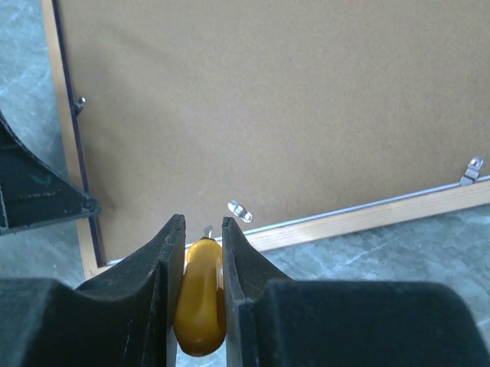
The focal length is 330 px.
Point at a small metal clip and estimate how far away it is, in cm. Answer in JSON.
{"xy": [474, 168], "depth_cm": 22.9}
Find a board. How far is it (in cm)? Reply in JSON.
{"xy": [302, 108], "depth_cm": 26.7}
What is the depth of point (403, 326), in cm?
3.1
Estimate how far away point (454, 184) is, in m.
0.232
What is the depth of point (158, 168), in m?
0.301
